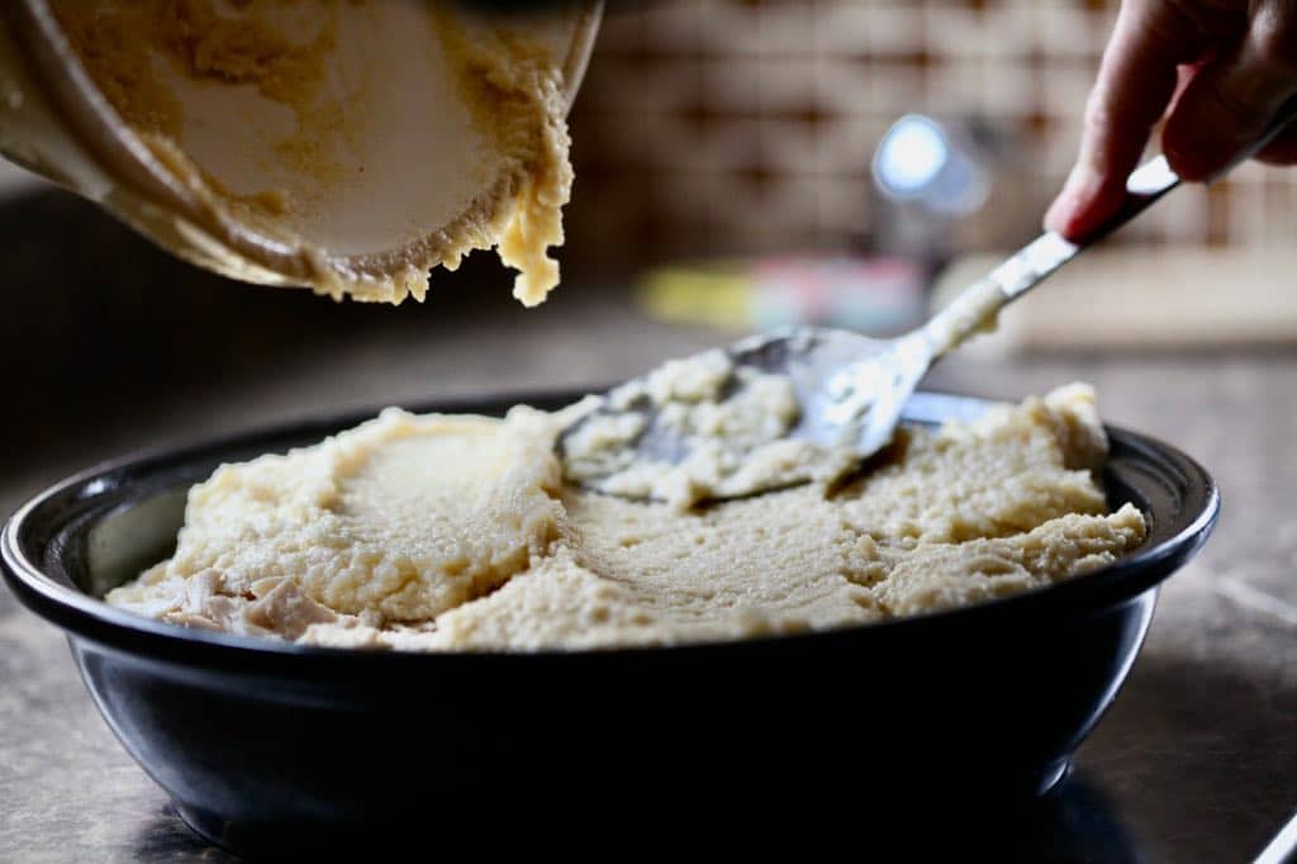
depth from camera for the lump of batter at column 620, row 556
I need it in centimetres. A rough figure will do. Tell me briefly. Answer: Somewhere near 55 centimeters.
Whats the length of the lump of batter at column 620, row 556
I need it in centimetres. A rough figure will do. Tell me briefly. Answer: That's around 24 centimeters.
